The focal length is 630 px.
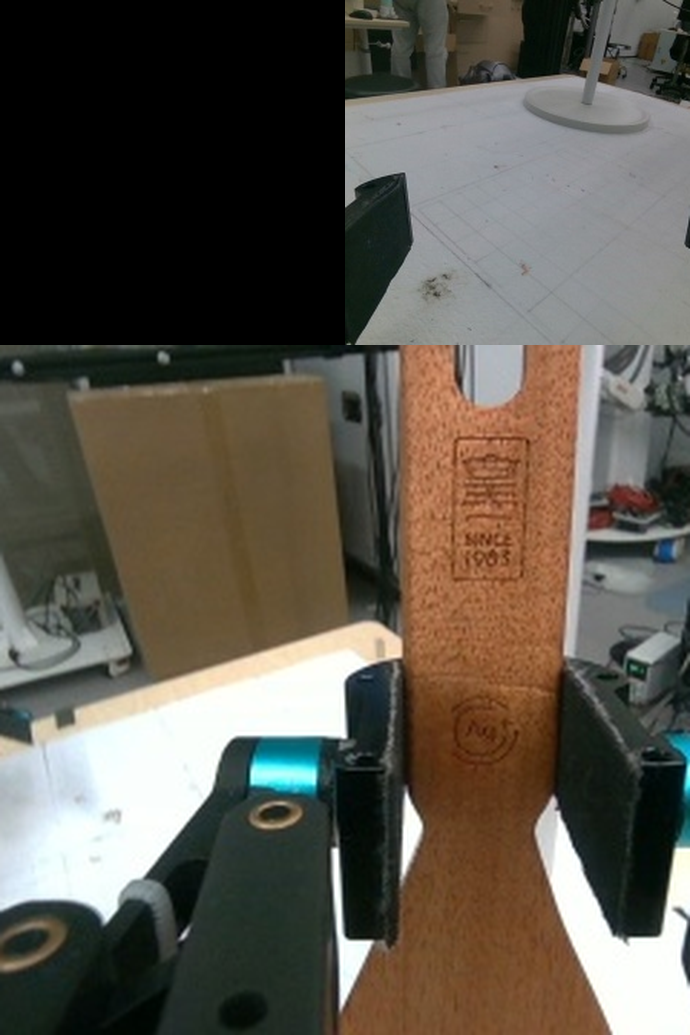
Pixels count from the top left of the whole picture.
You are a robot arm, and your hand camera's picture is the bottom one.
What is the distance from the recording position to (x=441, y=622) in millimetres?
99

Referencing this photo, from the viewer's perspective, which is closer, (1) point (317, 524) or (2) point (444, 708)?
(2) point (444, 708)

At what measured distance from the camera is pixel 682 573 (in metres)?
2.63

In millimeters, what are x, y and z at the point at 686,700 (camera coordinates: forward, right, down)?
(1704, 984, 29)

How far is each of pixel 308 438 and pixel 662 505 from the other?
1.83 metres

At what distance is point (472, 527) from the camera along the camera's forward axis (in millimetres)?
94

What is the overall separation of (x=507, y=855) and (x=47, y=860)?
1.845 feet

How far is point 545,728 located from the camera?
10.0cm

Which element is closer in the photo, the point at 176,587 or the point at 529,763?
the point at 529,763

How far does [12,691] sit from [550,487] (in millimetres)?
2386

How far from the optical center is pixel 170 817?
60.4 centimetres

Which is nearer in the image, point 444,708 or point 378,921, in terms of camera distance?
point 378,921

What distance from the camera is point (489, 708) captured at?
100 mm

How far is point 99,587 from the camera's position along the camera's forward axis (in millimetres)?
2602

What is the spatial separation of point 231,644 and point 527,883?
222.7cm

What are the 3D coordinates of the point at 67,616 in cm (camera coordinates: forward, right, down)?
(236.2, -98.4, -26.4)

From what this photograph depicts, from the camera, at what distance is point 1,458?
242.4 cm
